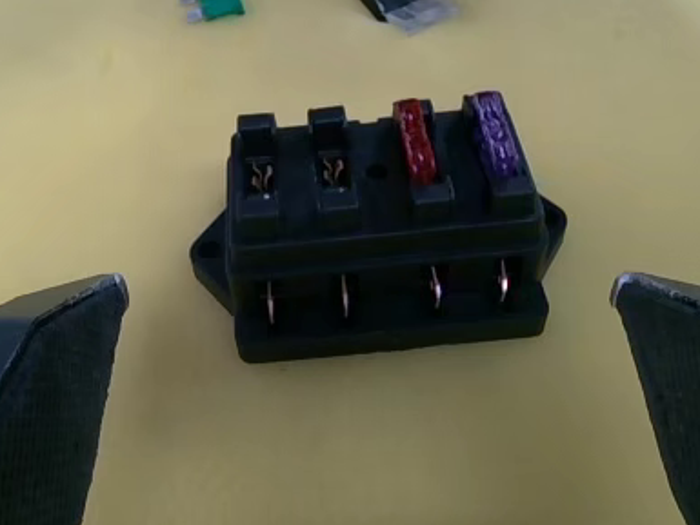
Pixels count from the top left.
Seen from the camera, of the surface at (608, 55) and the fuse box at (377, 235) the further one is the surface at (608, 55).
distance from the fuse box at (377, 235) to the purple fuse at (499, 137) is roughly 0.029 meters
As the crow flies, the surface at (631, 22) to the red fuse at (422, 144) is 0.114 meters.
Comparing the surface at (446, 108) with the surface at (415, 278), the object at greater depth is the surface at (446, 108).
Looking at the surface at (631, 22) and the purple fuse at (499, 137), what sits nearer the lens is the purple fuse at (499, 137).
